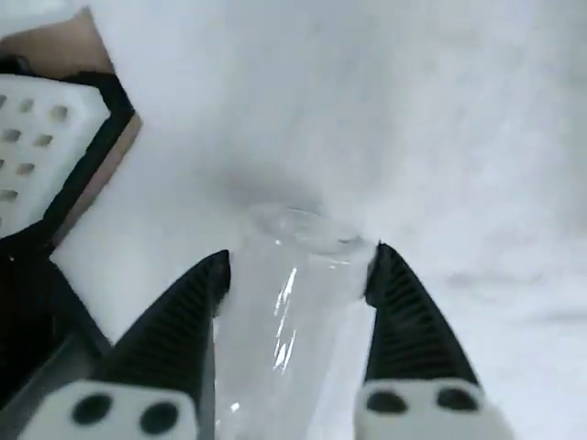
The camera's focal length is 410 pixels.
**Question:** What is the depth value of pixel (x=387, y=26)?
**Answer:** 13.0 cm

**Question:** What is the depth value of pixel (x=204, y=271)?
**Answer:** 12.0 cm

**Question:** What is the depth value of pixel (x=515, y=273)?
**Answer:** 15.1 cm

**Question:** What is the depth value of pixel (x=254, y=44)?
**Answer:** 13.3 cm

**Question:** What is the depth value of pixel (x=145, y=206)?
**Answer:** 14.9 cm

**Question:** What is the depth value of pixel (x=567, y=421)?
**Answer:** 16.6 cm

